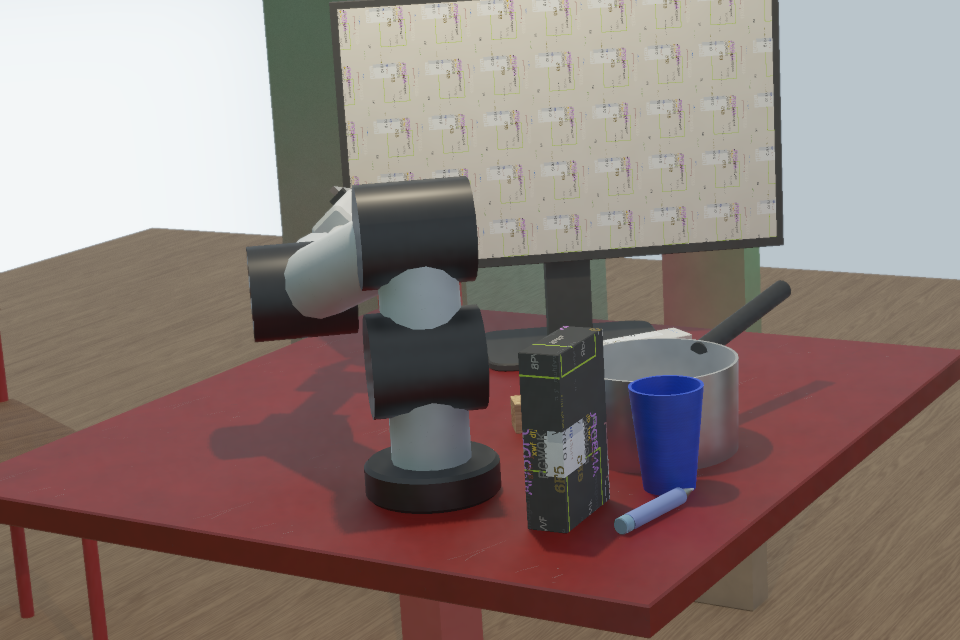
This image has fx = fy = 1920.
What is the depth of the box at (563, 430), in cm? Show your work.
Real size ≈ 18.6 cm
Edge pixels: (559, 329), (568, 531)
Apparent size = √((568 − 559)² + (531 − 329)²) = 202 px
Distance from the camera = focal length × real size ÷ apparent size = 1920 × 18.6 ÷ 202 = 176.8 cm
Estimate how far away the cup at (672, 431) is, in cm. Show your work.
Real size ≈ 11.2 cm
Edge pixels: (664, 375), (680, 487)
Apparent size = √((680 − 664)² + (487 − 375)²) = 113 px
Distance from the camera = focal length × real size ÷ apparent size = 1920 × 11.2 ÷ 113 = 190.3 cm
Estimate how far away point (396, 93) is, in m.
2.29
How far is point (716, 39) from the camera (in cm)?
231.1
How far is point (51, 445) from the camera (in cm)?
211.9
